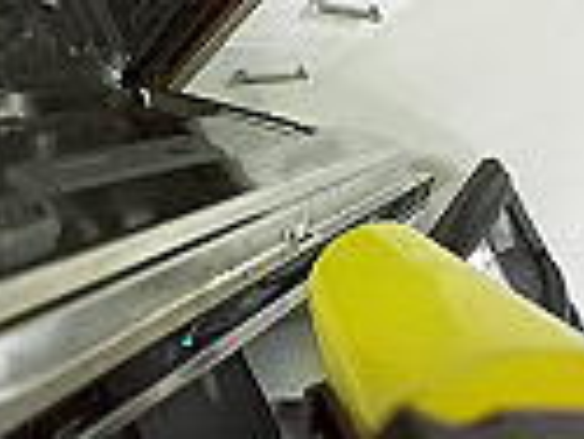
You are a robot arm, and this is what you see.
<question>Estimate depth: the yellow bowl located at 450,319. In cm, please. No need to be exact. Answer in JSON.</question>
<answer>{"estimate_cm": 10}</answer>
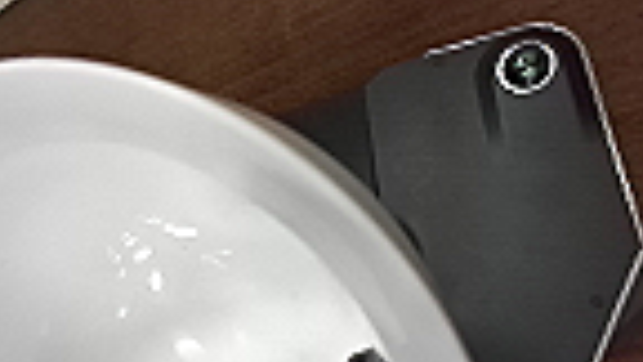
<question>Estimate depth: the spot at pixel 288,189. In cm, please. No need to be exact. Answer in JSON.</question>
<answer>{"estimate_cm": 12}</answer>
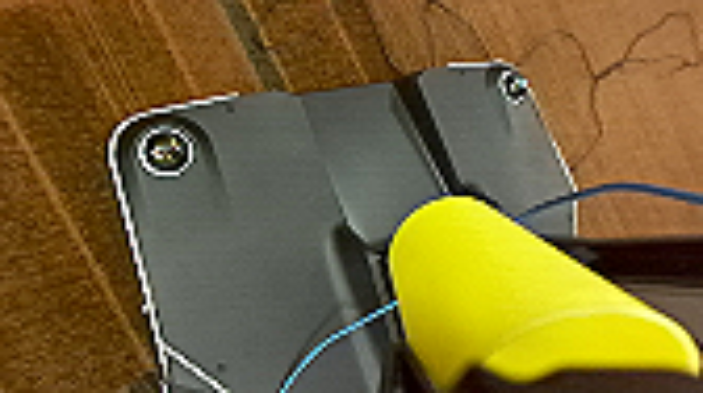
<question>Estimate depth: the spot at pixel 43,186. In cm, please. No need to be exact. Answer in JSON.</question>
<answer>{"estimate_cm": 60}</answer>
